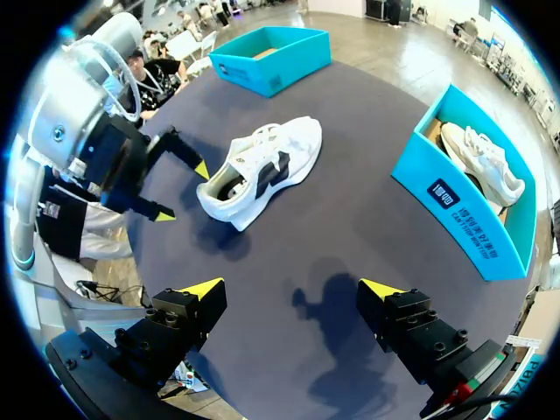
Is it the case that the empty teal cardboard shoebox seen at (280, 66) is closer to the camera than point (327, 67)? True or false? True.
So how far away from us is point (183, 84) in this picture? 105.7 centimeters.
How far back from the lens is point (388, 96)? 41.4 centimeters.
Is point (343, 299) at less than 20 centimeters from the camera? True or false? False.
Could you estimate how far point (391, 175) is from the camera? 34.4 centimeters.
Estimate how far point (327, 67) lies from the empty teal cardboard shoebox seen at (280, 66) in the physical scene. 21.1 centimeters.
